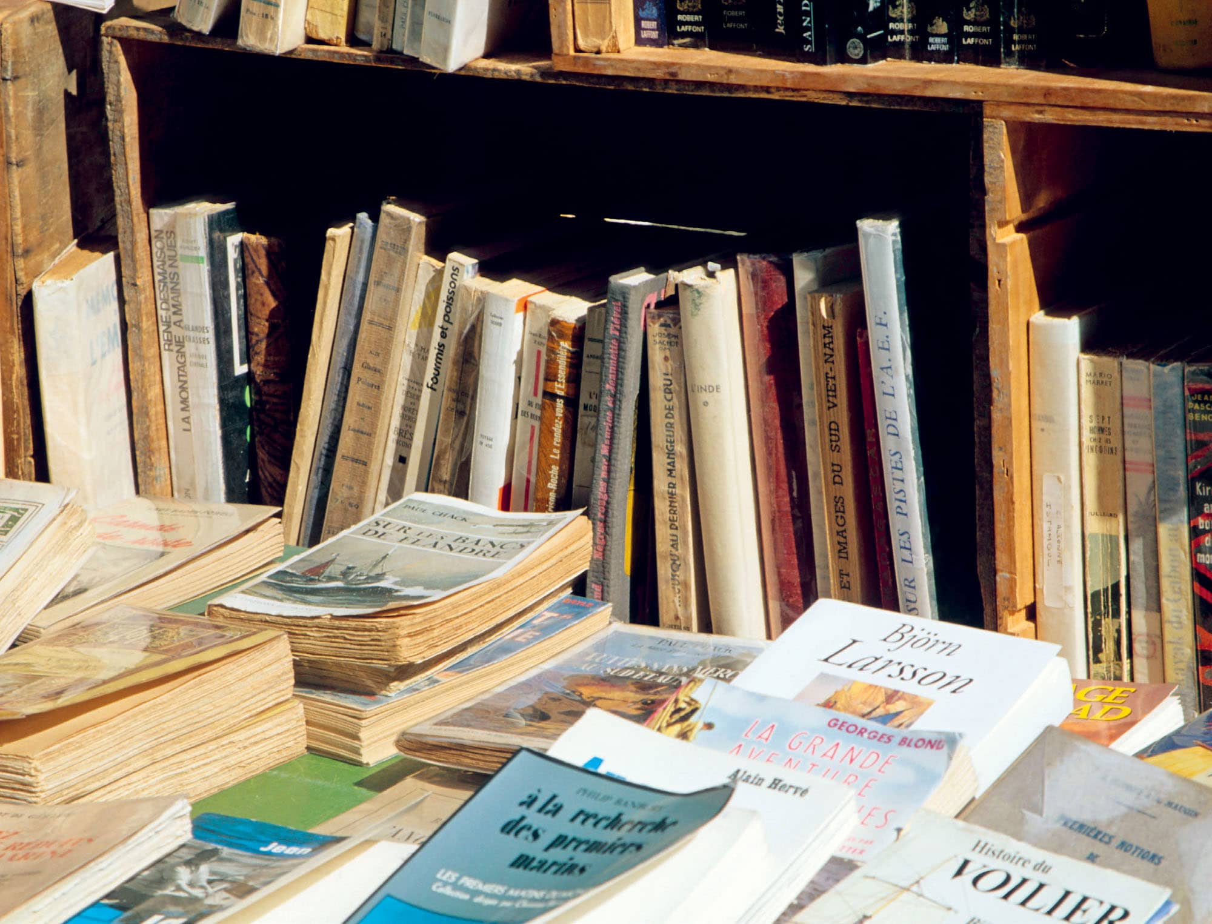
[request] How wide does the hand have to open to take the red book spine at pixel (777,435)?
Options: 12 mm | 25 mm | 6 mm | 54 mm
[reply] 25 mm
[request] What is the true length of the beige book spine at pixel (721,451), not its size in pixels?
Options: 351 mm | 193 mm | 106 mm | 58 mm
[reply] 193 mm
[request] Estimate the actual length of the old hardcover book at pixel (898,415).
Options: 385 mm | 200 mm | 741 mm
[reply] 200 mm
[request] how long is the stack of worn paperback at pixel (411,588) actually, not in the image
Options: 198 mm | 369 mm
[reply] 198 mm
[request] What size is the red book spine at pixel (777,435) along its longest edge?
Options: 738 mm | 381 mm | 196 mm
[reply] 196 mm
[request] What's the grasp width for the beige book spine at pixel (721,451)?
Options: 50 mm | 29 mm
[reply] 29 mm
